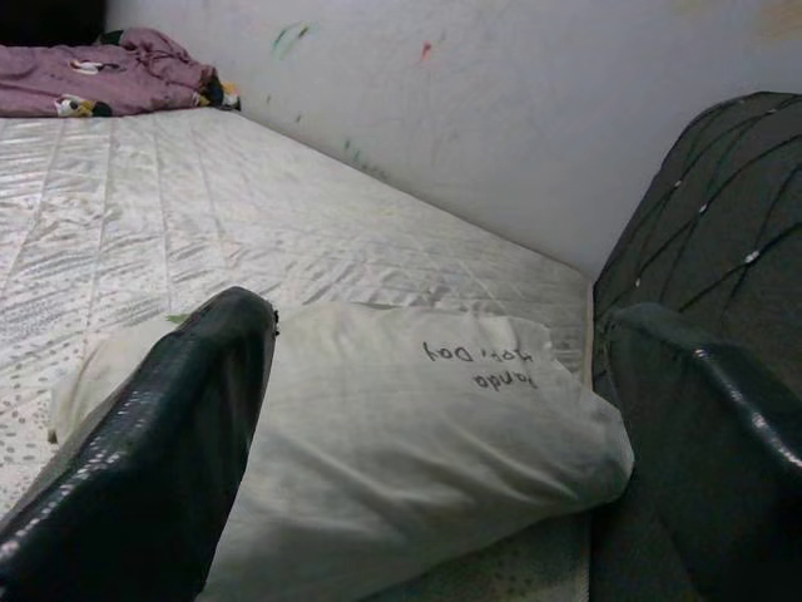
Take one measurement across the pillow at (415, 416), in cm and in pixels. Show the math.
Real size ≈ 29.8 cm
Edge pixels: (415, 309), (415, 575)
Size in the image = 575 − 309 = 266 px
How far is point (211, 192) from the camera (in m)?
1.115
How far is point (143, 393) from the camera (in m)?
0.062
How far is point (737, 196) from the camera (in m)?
0.708
